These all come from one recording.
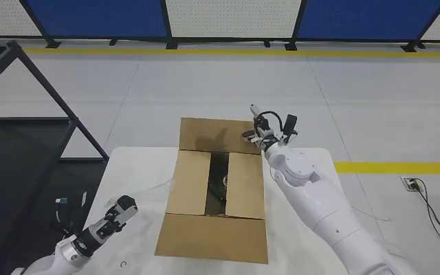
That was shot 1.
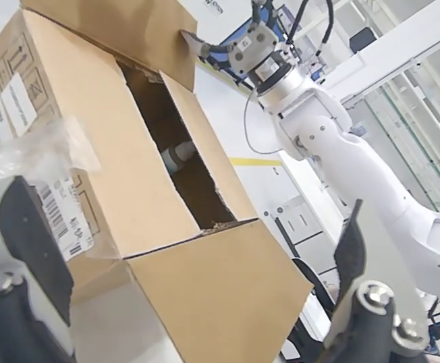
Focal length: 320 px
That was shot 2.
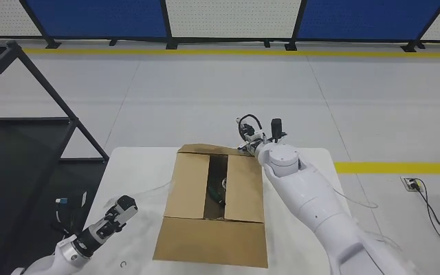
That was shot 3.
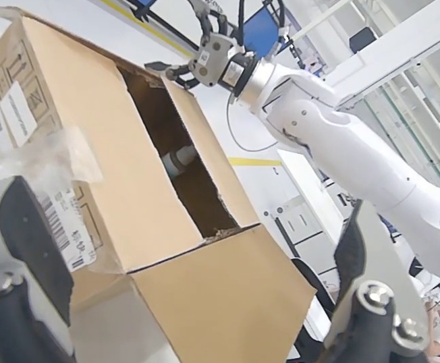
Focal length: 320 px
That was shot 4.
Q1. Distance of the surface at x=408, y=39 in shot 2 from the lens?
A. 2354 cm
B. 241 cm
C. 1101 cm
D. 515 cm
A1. D. 515 cm

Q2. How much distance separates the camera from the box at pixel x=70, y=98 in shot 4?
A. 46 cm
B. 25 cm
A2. B. 25 cm

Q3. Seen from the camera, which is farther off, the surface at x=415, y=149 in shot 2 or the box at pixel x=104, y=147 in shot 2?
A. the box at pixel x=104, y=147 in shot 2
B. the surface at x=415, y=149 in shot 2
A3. B. the surface at x=415, y=149 in shot 2

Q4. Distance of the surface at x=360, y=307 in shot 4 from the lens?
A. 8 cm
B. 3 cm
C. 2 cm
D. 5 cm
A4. A. 8 cm

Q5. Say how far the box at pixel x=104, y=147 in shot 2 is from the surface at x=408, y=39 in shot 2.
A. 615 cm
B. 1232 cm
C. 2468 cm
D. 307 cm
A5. A. 615 cm

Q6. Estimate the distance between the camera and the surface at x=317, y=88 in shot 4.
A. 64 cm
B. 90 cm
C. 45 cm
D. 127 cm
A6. C. 45 cm

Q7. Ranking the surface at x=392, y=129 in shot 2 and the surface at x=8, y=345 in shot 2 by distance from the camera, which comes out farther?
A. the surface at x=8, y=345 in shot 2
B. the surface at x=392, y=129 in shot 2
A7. B. the surface at x=392, y=129 in shot 2

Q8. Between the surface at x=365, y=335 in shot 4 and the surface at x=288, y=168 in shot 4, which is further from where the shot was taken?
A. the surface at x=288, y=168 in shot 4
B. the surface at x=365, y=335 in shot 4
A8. A. the surface at x=288, y=168 in shot 4

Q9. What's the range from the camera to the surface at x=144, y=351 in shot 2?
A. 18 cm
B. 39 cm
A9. B. 39 cm

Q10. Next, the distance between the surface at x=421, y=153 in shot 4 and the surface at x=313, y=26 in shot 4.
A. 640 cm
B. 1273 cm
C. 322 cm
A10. C. 322 cm

